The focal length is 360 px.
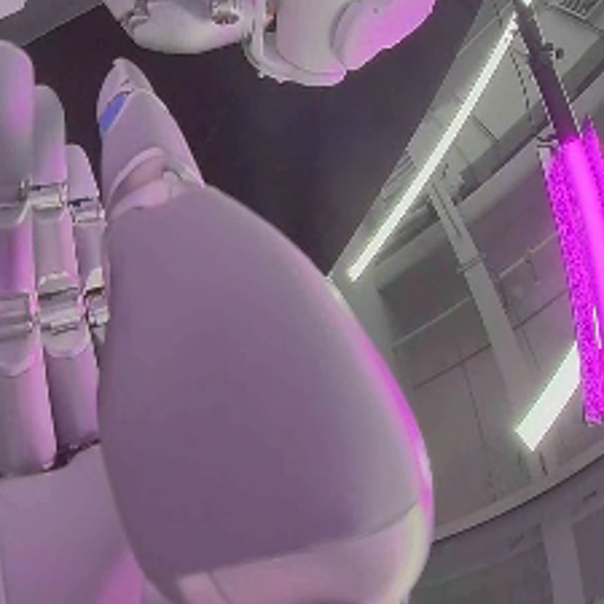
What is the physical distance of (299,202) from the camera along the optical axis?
4.521ft

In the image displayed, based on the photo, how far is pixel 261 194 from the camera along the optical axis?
4.322 feet

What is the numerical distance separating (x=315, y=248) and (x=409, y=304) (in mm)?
1954

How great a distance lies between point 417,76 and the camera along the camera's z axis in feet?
4.414

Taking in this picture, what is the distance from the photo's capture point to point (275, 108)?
1198mm

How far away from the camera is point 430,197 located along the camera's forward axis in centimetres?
295.6

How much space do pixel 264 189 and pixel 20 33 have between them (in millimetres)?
1036

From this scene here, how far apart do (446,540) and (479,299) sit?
1353mm

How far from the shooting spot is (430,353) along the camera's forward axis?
3.062 metres

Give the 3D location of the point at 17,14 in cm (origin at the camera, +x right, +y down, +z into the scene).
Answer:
(-30.8, -26.0, 26.2)

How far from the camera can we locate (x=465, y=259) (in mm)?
2651

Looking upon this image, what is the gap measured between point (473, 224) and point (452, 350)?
2.843 ft

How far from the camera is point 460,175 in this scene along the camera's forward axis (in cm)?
319.2

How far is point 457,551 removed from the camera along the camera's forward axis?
61.52 inches

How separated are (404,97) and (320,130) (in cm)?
37.6

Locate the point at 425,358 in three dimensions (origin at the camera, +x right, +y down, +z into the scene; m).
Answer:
(1.042, 0.390, 3.080)

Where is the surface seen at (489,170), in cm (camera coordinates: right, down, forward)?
(177.4, -86.0, 314.6)
